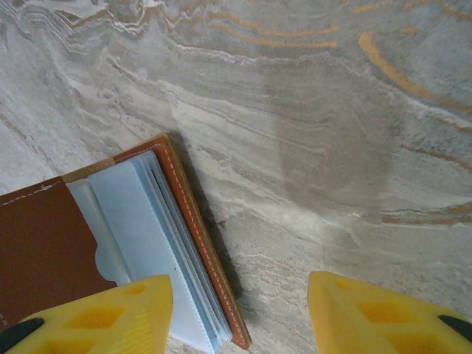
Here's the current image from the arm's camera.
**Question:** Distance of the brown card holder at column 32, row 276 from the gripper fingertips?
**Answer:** Close to 88 millimeters.

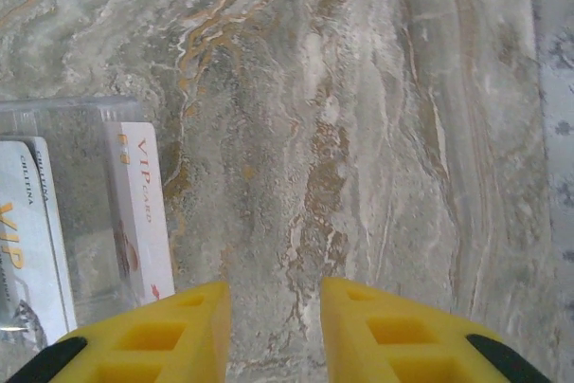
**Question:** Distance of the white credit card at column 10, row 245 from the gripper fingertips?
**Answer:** Close to 110 millimeters.

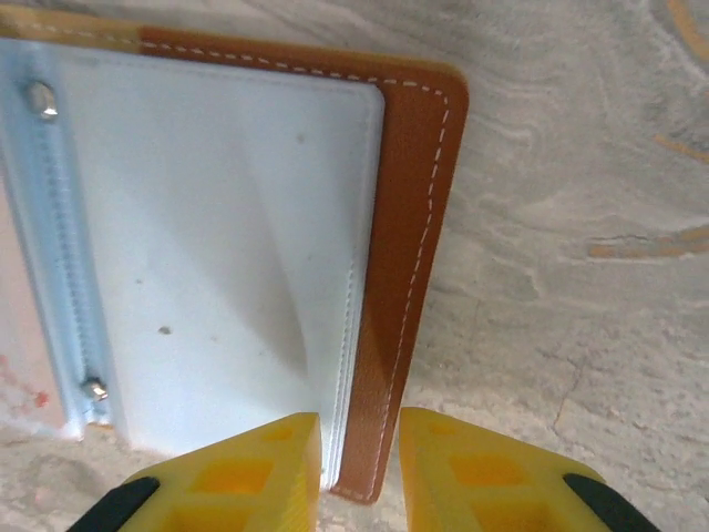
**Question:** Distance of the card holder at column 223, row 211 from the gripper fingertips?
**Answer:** Close to 54 millimeters.

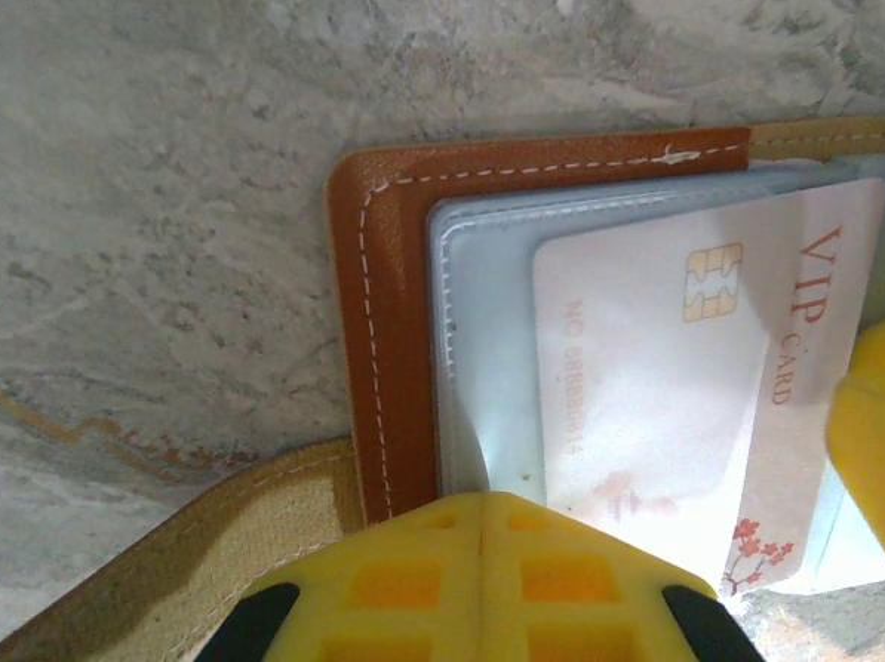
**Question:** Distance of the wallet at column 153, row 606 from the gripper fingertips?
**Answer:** Close to 46 millimeters.

